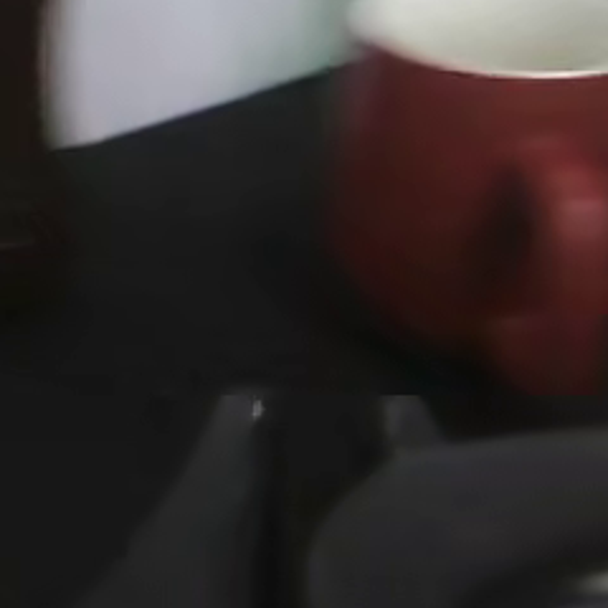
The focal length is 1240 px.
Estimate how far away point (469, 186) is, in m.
0.30
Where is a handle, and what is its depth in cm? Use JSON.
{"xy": [551, 345], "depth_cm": 29.0}
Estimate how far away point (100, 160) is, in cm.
42.7
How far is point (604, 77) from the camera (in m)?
0.30
